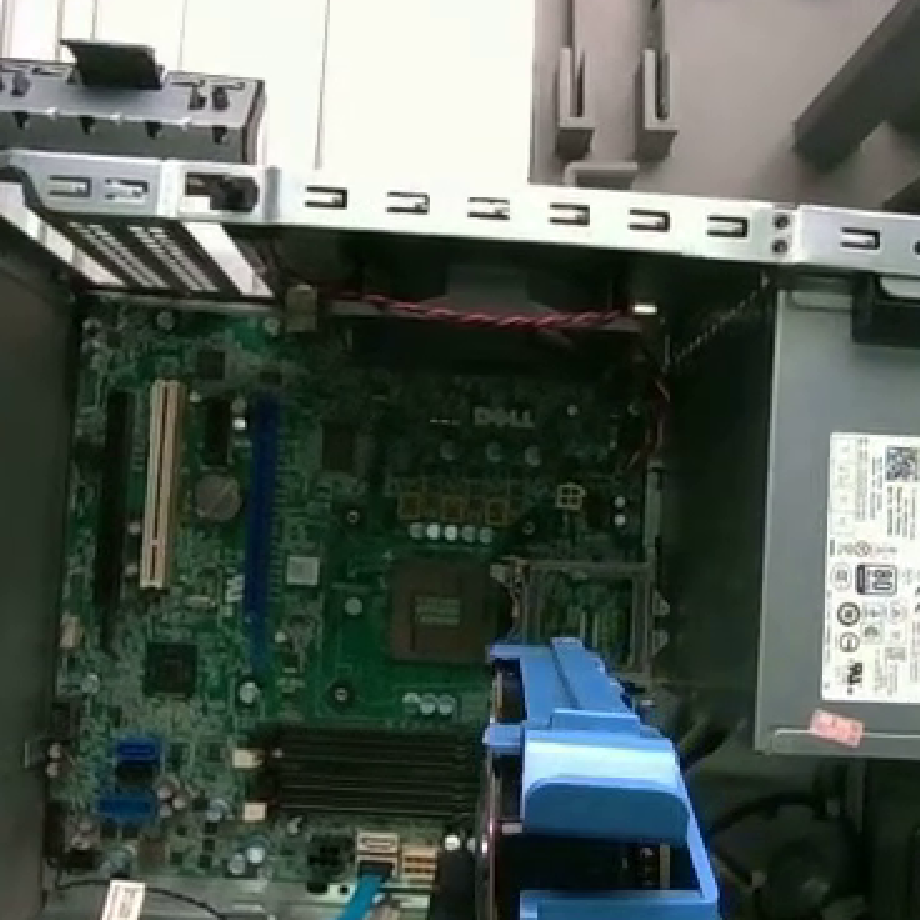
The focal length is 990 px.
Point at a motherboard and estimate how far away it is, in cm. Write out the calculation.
Position in the image: (313, 521)
Edge pixels: (63, 582), (654, 620)
Span in the image = √((654 - 63)² + (620 - 582)²) = 592 px
Real span ≈ 24.6 cm
Distance = focal length × real span / span in the image = 990 × 24.6 / 592 = 41.1 cm
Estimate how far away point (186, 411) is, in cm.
41.3
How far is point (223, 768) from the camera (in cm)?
41.3
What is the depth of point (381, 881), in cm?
40.8
